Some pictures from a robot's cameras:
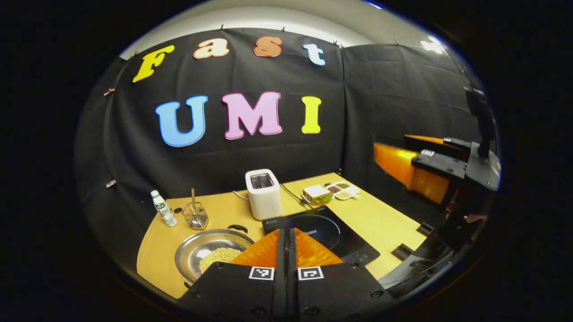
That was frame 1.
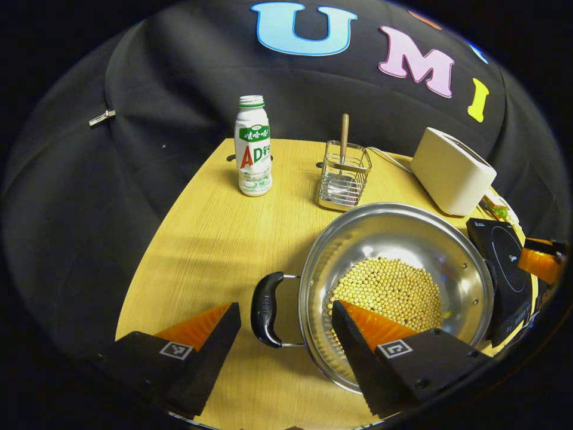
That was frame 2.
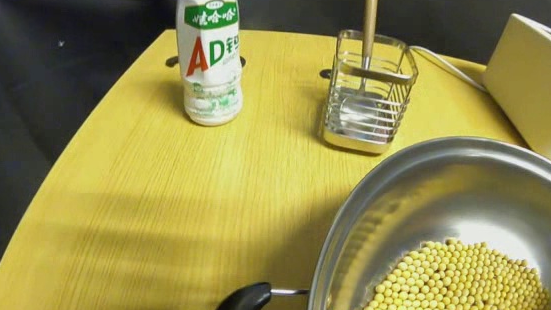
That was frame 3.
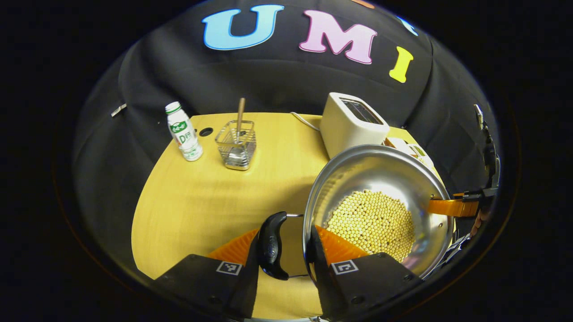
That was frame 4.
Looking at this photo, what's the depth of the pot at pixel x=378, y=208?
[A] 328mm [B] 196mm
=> B
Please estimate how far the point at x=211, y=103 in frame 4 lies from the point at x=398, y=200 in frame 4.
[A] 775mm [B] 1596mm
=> A
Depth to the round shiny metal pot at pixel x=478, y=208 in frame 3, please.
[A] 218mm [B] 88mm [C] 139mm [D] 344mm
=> A
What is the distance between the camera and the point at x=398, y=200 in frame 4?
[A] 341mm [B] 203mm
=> B
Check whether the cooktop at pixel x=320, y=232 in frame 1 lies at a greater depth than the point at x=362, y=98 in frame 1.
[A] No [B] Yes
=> A
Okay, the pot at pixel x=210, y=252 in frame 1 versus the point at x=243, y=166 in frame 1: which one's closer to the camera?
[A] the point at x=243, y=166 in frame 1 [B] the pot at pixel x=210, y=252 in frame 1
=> B
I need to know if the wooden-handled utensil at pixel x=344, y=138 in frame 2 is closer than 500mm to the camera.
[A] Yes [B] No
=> A
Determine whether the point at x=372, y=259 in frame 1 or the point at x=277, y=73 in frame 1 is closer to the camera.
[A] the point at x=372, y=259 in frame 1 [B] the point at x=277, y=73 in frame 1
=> A
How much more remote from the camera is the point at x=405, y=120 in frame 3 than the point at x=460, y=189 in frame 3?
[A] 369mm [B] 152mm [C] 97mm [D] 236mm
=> B
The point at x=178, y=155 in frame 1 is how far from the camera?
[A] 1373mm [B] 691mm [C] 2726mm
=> B
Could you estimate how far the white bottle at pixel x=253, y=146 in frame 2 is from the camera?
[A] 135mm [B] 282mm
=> B
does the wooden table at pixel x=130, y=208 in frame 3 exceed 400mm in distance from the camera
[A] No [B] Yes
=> A
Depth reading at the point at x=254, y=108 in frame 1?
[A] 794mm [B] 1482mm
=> A
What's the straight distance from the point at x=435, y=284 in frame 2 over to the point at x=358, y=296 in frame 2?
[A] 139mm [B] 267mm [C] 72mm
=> A
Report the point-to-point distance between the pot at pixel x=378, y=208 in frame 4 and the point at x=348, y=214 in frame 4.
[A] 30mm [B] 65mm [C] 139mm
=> B
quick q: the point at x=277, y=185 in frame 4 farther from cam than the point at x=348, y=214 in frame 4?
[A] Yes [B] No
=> A
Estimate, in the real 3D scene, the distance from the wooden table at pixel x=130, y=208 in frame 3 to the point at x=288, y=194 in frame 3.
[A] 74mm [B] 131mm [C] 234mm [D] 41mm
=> B
